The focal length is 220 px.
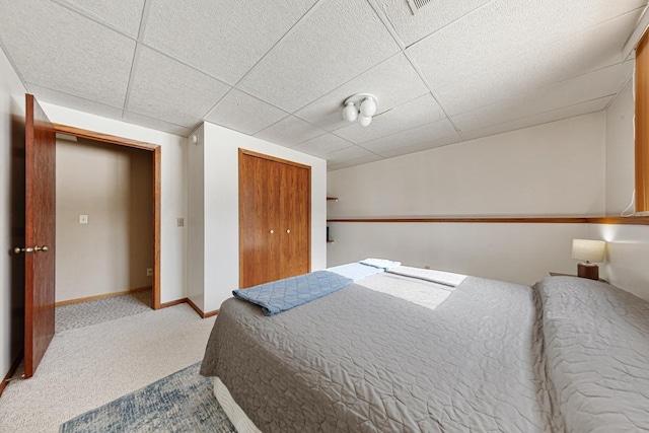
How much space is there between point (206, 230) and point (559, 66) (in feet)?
11.1

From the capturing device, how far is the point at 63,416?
126cm

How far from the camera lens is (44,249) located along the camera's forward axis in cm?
166

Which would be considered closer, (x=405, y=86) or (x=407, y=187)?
(x=405, y=86)

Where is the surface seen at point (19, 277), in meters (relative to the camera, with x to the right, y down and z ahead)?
(-2.41, 0.48, 1.76)

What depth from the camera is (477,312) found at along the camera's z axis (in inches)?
47.7

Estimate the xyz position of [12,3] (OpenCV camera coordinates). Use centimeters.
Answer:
(-159, -108, 113)

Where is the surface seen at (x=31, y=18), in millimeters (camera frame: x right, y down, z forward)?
(-1599, -1081, 1214)

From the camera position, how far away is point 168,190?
2.79m

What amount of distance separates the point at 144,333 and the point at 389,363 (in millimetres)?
2474

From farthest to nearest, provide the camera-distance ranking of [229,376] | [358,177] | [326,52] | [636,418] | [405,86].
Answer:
[358,177]
[405,86]
[326,52]
[229,376]
[636,418]

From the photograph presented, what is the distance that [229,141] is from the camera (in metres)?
2.69

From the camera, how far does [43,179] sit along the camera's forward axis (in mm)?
1781

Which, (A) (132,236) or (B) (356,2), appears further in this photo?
(A) (132,236)

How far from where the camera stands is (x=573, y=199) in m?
2.37

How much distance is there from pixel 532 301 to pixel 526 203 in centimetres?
178

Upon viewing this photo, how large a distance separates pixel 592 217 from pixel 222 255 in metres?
3.93

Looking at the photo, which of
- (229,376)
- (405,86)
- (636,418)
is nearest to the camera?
(636,418)

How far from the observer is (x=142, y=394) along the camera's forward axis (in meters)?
1.41

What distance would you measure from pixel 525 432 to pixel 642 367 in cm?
48

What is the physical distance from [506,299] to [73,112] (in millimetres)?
4045

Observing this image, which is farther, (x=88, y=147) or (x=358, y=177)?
(x=358, y=177)

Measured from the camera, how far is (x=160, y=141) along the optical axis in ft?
8.96
